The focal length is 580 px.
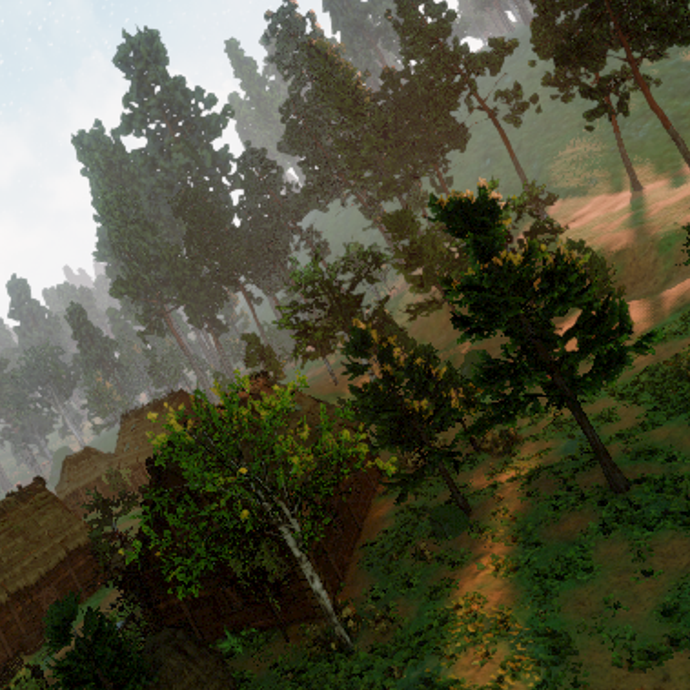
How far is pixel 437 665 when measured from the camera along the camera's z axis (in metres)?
18.3

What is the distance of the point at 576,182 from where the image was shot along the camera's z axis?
7233 centimetres

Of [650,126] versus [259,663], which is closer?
[259,663]

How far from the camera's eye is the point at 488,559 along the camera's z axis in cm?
2168

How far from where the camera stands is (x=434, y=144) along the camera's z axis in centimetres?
6919

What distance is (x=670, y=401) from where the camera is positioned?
2730cm

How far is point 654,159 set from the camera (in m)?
66.4

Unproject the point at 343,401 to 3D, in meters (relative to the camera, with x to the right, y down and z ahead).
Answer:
(-0.46, 3.81, 41.31)

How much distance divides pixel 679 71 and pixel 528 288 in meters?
71.0

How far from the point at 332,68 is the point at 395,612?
217ft

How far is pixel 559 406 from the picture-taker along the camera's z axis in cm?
2066

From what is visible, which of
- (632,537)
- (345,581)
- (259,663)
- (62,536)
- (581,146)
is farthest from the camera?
(581,146)

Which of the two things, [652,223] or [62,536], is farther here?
[652,223]

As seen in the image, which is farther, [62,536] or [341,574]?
[62,536]

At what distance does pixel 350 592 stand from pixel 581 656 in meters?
9.40

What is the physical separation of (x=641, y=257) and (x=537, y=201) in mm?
19063

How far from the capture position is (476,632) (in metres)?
18.8

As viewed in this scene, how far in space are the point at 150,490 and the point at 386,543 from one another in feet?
35.0

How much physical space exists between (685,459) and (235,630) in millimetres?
17405

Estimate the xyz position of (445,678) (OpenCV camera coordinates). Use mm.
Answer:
(2601, 9278, 17621)

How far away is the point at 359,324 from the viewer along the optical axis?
77.3ft

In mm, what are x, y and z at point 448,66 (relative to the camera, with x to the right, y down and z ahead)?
(10683, -30127, 63420)

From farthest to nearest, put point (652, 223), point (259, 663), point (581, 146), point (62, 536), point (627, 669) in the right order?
point (581, 146)
point (652, 223)
point (62, 536)
point (259, 663)
point (627, 669)
